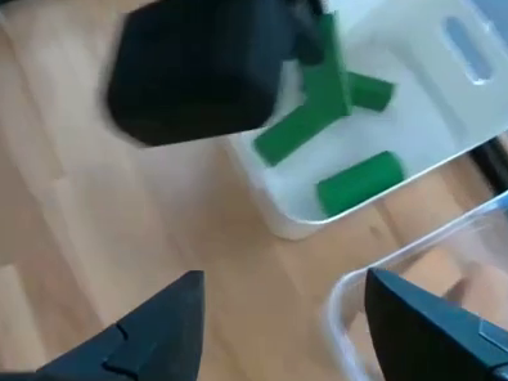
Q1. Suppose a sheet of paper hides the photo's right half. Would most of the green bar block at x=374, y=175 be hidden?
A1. yes

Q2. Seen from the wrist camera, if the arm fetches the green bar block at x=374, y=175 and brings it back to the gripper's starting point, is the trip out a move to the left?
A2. no

